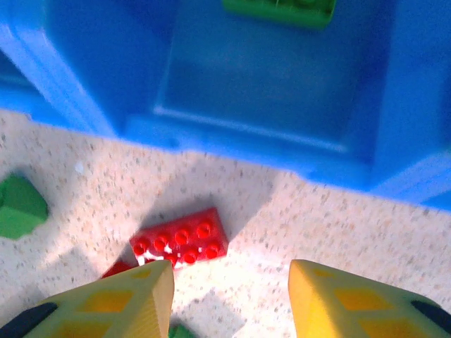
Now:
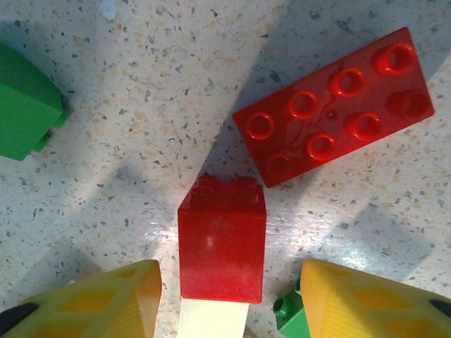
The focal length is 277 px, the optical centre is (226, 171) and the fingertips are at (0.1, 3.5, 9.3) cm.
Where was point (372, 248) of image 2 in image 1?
[212, 316]
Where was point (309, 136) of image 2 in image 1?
[166, 254]
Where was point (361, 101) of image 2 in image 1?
[189, 244]
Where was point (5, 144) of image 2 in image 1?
[9, 230]
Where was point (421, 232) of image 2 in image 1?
[239, 311]
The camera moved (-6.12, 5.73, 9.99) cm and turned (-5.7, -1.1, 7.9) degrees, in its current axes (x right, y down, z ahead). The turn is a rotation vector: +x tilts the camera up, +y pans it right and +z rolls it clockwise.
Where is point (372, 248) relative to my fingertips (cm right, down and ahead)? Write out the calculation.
In image 1: (212, 316)
Lens distortion: small
With the camera's turn undone = (212, 316) rotated by (5.7, 1.1, -7.9) degrees = (235, 283)
Parallax in x = 235 − 372 = -137 px
Pixels from centre = 235 − 226 = 9 px
Depth = (focal length × move right − pixels from centre × move ahead) / parallax = (277 × (-6.12) − 9 × 9.99) / (-137) = (-1695.24 − 89.91) / (-137) = -1785.15 / (-137) = 13.0 cm
Right of the camera = (x − centre x) × depth / focal length = (372 − 226) × 13.0 / 277 = 6.9 cm
Down from the camera = (y − centre y) × depth / focal length = (248 − 171) × 13.0 / 277 = 3.6 cm
Offset = (right, down, depth) − fingertips = (6.9, 3.6, 13.0) − (0.1, 3.5, 9.3) = (6.8, 0.1, 3.7) cm
Between the fingers? no
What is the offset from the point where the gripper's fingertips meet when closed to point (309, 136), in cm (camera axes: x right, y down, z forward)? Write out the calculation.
In image 1: (166, 254)
Lens distortion: small
With the camera's turn undone = (166, 254) rotated by (5.7, 1.1, -7.9) degrees = (183, 231)
Parallax in x = 183 − 309 = -126 px
Pixels from centre = 183 − 226 = -43 px
Depth = (focal length × move right − pixels from centre × move ahead) / parallax = (277 × (-6.12) − (-43) × 9.99) / (-126) = (-1695.24 − (-429.57)) / (-126) = -1265.67 / (-126) = 10.0 cm
Right of the camera = (x − centre x) × depth / focal length = (309 − 226) × 10.0 / 277 = 3.0 cm
Down from the camera = (y − centre y) × depth / focal length = (136 − 171) × 10.0 / 277 = -1.3 cm
Offset = (right, down, depth) − fingertips = (3.0, -1.3, 10.0) − (0.1, 3.5, 9.3) = (2.9, -4.8, 0.7) cm
Between the fingers? no
